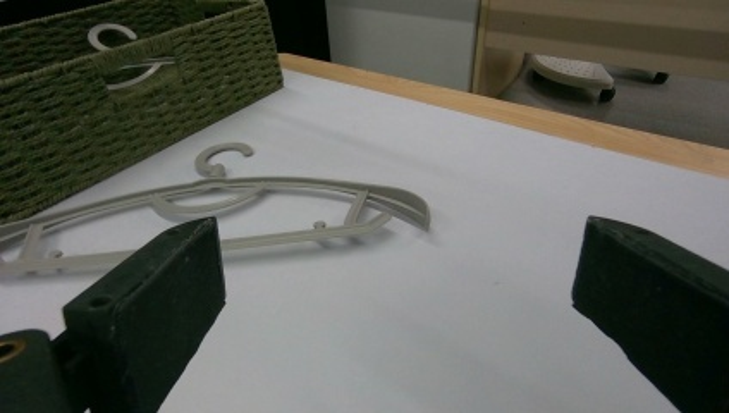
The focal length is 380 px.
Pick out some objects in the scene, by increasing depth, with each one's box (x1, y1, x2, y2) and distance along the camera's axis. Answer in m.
- gray plastic hanger: [0, 143, 430, 275]; 0.323 m
- green woven basket: [0, 0, 282, 224]; 0.381 m
- gray plastic hanger: [88, 22, 175, 91]; 0.435 m

